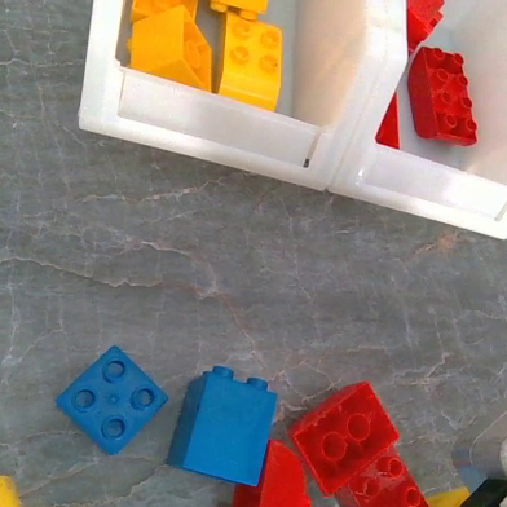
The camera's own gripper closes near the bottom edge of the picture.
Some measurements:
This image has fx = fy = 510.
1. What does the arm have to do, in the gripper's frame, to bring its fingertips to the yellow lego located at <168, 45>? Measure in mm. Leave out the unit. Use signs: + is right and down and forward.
-47, -81, 201
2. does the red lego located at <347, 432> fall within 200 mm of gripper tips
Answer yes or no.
Yes
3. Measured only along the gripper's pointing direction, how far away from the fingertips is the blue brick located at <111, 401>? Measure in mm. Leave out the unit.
94
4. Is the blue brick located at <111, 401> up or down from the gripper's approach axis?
down
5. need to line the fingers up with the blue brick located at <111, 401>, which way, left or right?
left
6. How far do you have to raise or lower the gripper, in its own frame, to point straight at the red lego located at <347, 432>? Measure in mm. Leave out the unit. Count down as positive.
79
